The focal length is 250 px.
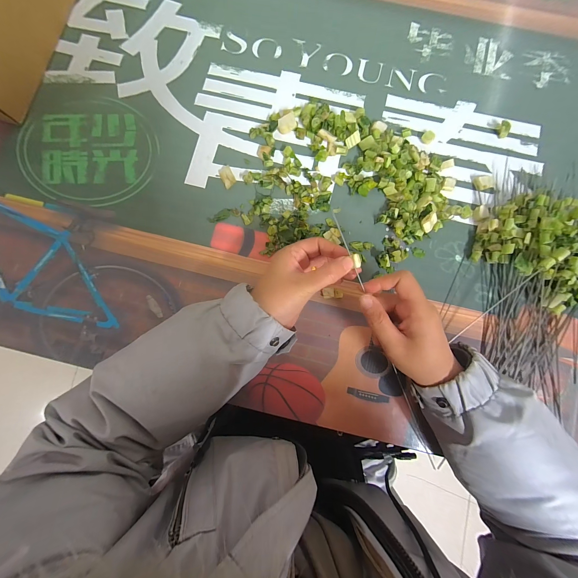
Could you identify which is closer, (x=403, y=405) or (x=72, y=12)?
(x=403, y=405)

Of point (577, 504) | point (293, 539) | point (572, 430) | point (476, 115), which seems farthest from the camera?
point (476, 115)

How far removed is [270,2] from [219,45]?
0.10 metres

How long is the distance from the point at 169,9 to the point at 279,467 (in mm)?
614

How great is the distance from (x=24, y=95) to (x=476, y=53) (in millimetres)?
635

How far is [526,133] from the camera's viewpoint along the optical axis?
33.3 cm

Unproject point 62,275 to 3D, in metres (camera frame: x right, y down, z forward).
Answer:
(-0.293, -0.017, 0.325)

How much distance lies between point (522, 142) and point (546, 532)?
0.43 meters

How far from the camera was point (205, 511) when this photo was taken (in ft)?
0.60

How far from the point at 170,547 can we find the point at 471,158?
49.6 cm

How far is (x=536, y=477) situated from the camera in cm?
20.9

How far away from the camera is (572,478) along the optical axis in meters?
0.21

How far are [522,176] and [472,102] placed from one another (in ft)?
0.40

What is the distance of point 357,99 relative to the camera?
34.8 cm

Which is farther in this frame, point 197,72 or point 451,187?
point 197,72

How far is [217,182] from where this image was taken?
0.34m

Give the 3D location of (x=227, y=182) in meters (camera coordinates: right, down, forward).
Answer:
(-0.081, -0.140, 0.331)

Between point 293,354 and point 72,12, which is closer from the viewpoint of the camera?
point 293,354

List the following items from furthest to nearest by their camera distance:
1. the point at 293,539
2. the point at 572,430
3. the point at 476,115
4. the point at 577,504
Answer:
1. the point at 476,115
2. the point at 572,430
3. the point at 577,504
4. the point at 293,539

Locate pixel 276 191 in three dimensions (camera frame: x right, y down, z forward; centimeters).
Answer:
(-1.7, -12.9, 33.2)

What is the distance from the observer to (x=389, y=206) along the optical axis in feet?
1.06

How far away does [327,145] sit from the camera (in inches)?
13.40

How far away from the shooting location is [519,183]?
322 mm
